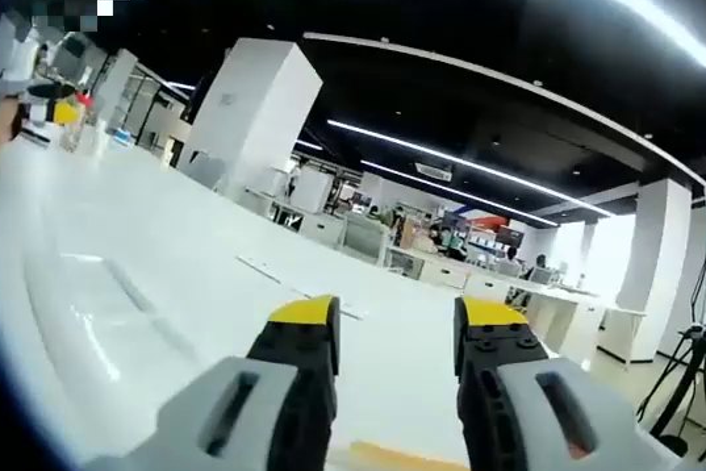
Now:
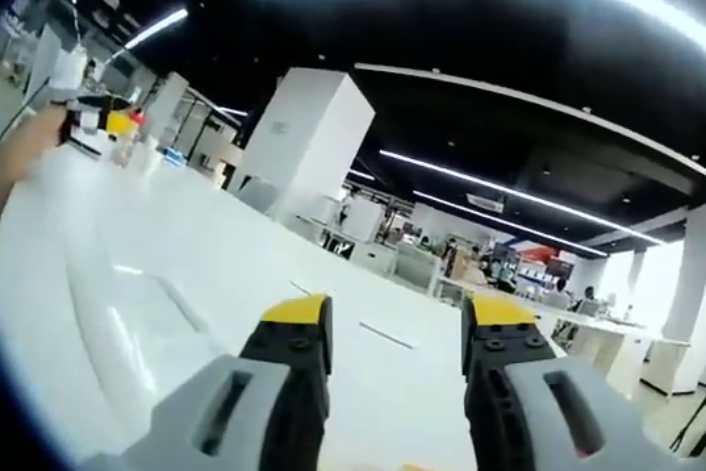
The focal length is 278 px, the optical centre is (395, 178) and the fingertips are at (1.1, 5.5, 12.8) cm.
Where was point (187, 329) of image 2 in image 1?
[132, 310]
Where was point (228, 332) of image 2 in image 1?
[177, 311]
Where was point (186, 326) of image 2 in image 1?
[131, 307]
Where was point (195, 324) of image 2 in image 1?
[140, 304]
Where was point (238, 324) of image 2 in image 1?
[189, 302]
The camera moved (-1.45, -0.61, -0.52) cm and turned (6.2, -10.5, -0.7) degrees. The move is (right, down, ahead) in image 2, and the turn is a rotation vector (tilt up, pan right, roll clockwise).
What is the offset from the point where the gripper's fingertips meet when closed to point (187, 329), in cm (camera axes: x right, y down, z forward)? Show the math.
Match in image 1: (132, 310)
Lens distortion: too large to triangulate
Depth ~ 18.6 cm
Right of the camera ~ -20.7 cm
Down from the camera ~ 15.0 cm
From the fingertips = (right, down, depth) - fingertips = (-20.7, 15.0, 18.6) - (1.1, 5.5, 12.8) = (-21.8, 9.5, 5.8) cm
Would closing now pinch that exact spot? no
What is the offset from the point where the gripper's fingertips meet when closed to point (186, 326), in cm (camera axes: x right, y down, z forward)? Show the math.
Match in image 1: (131, 307)
Lens distortion: too large to triangulate
Depth ~ 18.8 cm
Right of the camera ~ -21.0 cm
Down from the camera ~ 14.9 cm
From the fingertips = (right, down, depth) - fingertips = (-21.0, 14.9, 18.8) - (1.1, 5.5, 12.8) = (-22.1, 9.4, 6.0) cm
Would closing now pinch that exact spot? no
